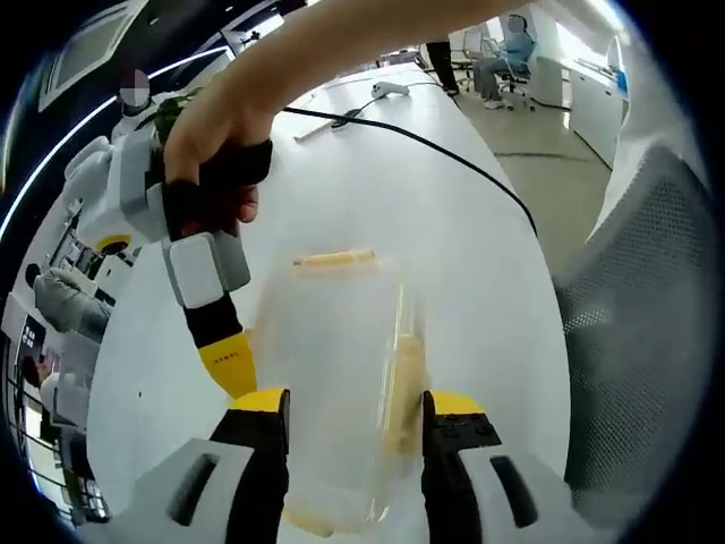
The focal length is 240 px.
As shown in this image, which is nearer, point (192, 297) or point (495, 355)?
point (192, 297)

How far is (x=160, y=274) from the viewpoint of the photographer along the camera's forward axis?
1.525ft

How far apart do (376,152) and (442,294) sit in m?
0.307

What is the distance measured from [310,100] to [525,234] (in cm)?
124.3

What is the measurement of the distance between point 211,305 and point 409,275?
17.9 centimetres

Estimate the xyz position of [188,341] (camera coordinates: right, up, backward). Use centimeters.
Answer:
(-25.8, -9.3, -28.8)

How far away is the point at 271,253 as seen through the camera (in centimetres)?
32.3

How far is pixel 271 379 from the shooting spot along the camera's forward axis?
21.5cm

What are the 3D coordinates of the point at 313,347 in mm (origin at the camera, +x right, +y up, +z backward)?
(-44, -64, -221)

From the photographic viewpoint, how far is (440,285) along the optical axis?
215mm

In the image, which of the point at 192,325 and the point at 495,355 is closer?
the point at 192,325

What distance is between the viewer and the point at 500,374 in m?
0.154

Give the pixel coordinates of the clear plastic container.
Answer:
(340,385)

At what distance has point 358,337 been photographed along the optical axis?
0.699ft

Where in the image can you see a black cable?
[452,154]

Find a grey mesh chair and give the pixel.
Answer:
(634, 340)

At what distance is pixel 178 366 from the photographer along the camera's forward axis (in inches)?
10.57

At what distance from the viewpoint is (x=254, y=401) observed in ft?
0.286

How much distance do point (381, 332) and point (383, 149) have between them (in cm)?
34.0

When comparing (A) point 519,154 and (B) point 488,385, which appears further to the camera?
(A) point 519,154
